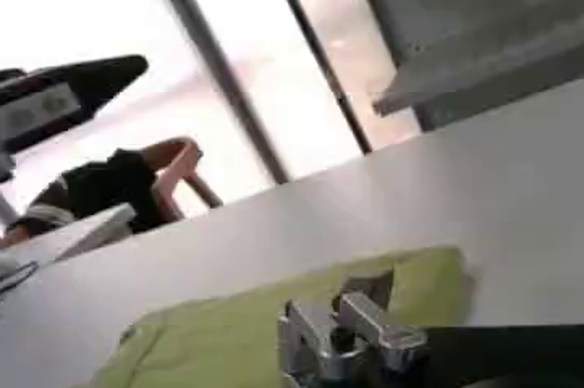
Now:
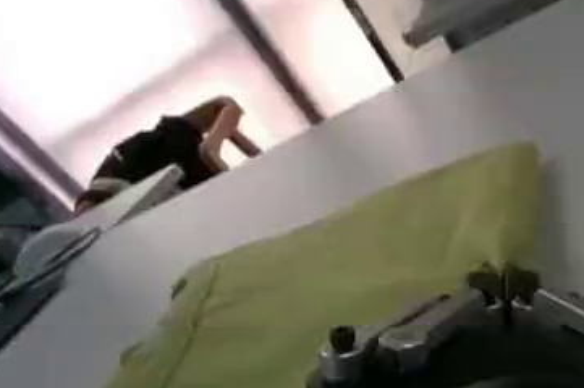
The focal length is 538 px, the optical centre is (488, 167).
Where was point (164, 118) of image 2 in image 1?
[119, 152]
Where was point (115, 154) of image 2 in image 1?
[60, 182]
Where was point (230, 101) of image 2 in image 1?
[191, 141]
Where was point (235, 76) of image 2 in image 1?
[200, 119]
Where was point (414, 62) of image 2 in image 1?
[382, 132]
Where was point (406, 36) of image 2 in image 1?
[376, 104]
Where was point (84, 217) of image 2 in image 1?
[20, 247]
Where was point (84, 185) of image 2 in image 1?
[20, 210]
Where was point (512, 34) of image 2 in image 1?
[473, 126]
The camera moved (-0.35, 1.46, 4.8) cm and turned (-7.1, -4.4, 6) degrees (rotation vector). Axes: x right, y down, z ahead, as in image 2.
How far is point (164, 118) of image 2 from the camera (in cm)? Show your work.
In image 1: (119, 152)
Lens distortion: small
With the camera's turn undone = (119, 152) rotated by (7.1, 4.4, -6) degrees = (172, 122)
Shift in x = 172 - 164 = 8 px, too small to triangulate
Depth: about 183.0 cm
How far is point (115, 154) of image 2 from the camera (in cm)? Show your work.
In image 1: (60, 182)
Lens distortion: too large to triangulate
Depth: about 176.7 cm
